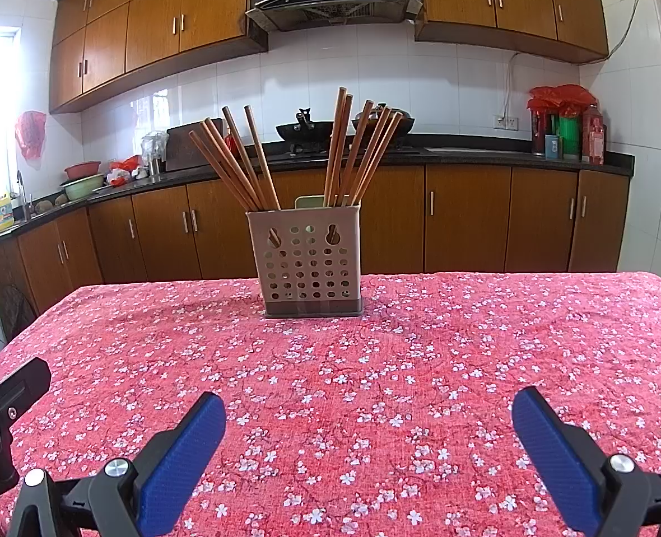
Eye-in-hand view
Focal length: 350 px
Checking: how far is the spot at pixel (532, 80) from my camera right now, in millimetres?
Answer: 1684 mm.
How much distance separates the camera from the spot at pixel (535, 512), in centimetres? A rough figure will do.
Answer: 16 cm.
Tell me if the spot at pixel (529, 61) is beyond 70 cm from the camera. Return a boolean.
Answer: True
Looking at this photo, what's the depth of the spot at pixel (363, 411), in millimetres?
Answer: 276 mm.
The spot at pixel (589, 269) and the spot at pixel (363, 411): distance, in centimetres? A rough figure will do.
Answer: 185 cm.
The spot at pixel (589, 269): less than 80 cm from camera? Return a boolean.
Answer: False
